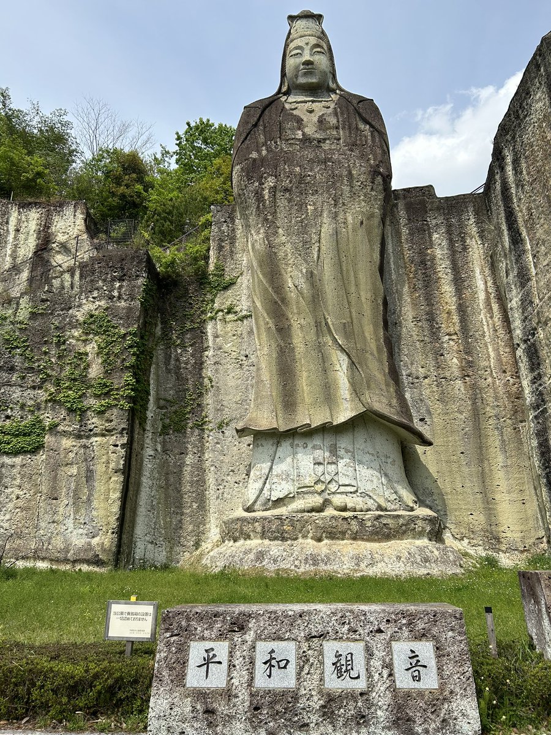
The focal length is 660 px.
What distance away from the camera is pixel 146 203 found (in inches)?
800

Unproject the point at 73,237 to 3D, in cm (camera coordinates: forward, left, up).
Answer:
(1024, 315, 202)

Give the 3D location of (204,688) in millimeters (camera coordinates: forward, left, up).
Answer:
(3209, 345, -1564)

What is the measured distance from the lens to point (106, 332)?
913 centimetres

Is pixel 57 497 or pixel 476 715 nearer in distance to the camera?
pixel 476 715

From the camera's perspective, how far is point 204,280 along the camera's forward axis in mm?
10086

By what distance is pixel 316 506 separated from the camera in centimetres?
728

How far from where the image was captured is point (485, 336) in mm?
9094

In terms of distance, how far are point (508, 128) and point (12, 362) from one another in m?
7.38

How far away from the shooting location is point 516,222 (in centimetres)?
852

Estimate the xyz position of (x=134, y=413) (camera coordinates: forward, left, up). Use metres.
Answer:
(8.74, 1.87, -0.61)

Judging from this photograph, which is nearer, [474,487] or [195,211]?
[474,487]

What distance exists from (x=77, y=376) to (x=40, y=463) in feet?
4.06

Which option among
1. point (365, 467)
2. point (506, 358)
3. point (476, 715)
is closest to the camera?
point (476, 715)

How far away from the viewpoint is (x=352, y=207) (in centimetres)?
874

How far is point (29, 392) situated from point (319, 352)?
3.99 meters

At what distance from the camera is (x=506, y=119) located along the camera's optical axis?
28.6 ft

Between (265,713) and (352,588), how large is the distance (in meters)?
2.80

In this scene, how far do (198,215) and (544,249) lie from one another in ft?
37.1

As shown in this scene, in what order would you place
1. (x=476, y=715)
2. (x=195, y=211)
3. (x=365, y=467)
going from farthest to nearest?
(x=195, y=211)
(x=365, y=467)
(x=476, y=715)

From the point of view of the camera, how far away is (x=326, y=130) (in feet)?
30.4

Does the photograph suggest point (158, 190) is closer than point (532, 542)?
No

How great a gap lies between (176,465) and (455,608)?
6.16 meters
